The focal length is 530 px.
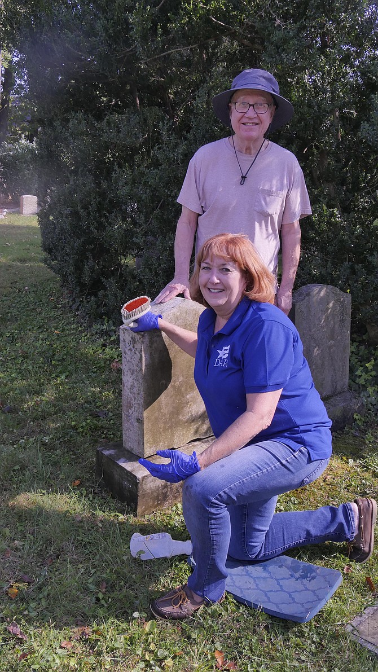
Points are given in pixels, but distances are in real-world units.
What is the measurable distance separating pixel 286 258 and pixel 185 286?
26.4 inches

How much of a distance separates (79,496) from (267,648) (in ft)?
5.04

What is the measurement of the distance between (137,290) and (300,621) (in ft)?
14.4

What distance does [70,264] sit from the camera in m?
6.48

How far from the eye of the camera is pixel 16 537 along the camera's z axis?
2.99 m

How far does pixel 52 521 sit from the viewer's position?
310 cm

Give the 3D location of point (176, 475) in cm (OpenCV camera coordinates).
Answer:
(-5, 58, 221)

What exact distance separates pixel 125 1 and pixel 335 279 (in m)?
3.24

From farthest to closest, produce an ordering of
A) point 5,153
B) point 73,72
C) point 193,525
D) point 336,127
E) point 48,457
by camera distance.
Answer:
point 5,153
point 73,72
point 336,127
point 48,457
point 193,525

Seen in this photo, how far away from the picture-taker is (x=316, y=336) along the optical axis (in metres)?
4.17

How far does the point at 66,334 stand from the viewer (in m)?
6.31

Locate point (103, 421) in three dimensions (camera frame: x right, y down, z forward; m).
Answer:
(-0.71, 0.71, 4.41)

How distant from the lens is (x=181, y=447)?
3453mm

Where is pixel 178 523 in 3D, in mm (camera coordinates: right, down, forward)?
(-62, 1113, 3146)

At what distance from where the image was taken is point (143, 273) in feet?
18.8

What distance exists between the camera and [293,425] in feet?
7.91

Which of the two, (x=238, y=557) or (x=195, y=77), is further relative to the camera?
(x=195, y=77)

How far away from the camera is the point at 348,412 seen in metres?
4.42

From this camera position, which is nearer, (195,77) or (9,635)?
(9,635)

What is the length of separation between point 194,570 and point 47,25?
5.74 m

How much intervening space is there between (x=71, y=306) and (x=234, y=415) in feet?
16.8

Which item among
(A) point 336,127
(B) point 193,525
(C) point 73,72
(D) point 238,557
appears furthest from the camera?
(C) point 73,72

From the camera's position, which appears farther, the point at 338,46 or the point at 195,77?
the point at 195,77
